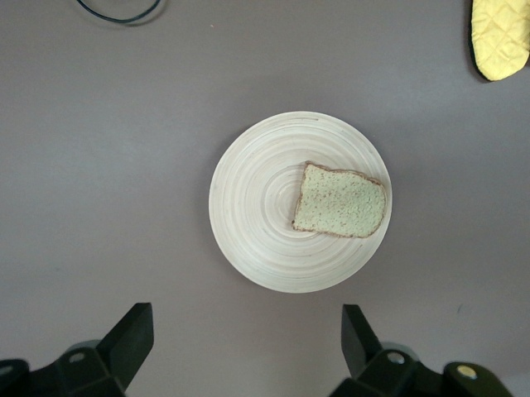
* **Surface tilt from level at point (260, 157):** 16°
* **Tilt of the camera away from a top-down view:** 10°
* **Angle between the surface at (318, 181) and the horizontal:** 11°
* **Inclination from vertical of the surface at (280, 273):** 80°
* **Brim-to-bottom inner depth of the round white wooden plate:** 2.8 cm
